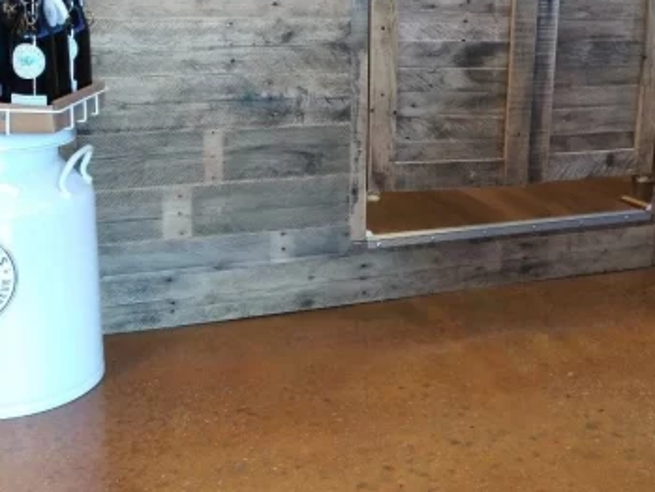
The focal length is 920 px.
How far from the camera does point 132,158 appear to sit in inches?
105

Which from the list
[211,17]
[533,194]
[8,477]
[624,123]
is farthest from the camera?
[533,194]

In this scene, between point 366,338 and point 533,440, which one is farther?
point 366,338

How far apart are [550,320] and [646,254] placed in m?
0.72

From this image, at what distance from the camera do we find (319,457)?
81.8 inches

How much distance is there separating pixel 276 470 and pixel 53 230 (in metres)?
0.76

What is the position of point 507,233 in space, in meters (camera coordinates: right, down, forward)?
(0.62, -0.04, 3.14)

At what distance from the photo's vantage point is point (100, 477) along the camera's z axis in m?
2.01

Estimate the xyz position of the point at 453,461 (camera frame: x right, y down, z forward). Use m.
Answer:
(0.28, 0.47, 2.05)

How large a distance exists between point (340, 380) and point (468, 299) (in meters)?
0.75

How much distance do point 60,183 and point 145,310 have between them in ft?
2.13

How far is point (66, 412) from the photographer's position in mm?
2304

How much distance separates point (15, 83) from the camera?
6.99 feet

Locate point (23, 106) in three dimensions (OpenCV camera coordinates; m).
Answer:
(-0.66, -0.31, 2.08)

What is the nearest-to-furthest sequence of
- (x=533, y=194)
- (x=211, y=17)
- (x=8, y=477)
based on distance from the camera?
(x=8, y=477), (x=211, y=17), (x=533, y=194)

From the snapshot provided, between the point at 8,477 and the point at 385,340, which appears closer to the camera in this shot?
the point at 8,477

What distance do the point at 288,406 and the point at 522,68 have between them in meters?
1.40

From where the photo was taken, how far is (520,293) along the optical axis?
3.09m

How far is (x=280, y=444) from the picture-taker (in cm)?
214

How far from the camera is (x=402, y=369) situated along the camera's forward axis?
2523 mm

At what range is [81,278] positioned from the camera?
7.59 ft

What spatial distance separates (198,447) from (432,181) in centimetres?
127

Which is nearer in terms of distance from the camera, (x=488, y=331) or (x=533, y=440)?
(x=533, y=440)
